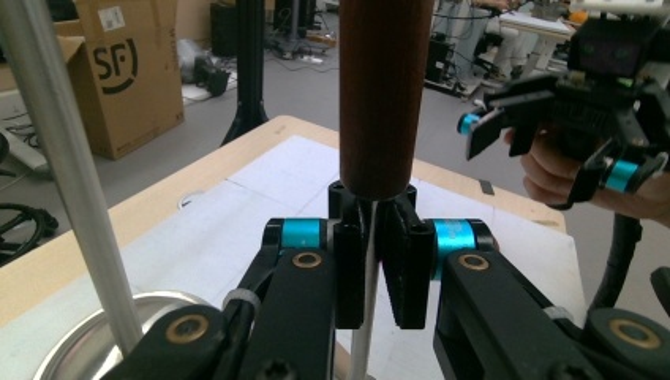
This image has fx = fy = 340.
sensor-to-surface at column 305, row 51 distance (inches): 137.0
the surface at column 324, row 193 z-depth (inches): 20.3
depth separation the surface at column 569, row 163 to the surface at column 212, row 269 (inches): 4.1
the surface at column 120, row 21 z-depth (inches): 54.8
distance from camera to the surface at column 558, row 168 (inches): 10.8
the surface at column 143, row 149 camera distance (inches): 66.7
